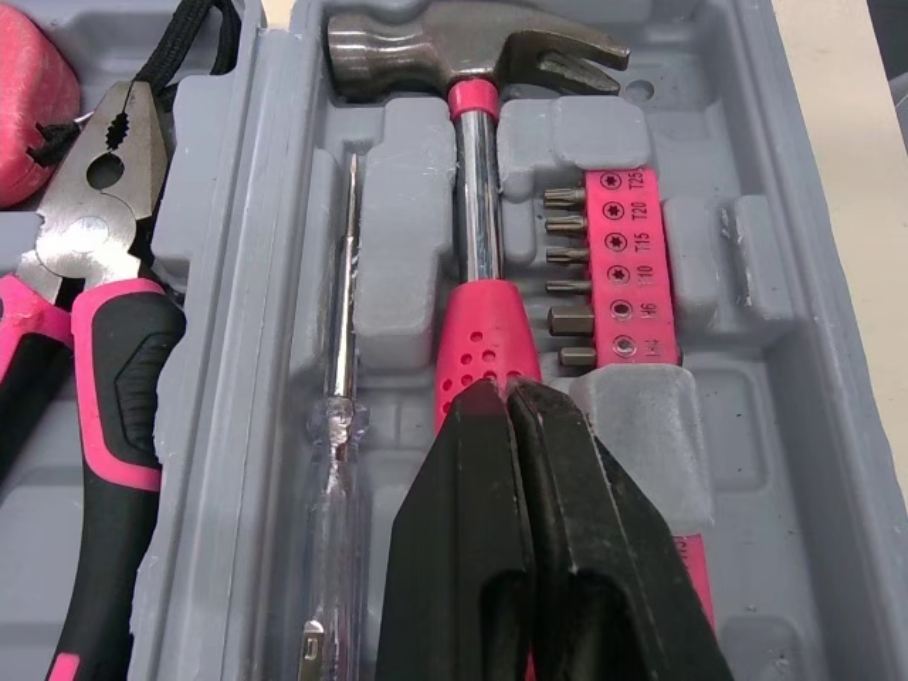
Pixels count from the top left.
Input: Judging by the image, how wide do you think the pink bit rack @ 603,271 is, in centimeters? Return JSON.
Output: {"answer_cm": 1.6}
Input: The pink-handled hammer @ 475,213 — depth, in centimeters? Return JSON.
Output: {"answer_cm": 12.4}
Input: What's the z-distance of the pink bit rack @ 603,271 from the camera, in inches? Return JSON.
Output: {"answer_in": 4.5}
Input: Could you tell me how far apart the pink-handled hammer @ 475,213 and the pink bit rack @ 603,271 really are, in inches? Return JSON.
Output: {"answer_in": 1.2}
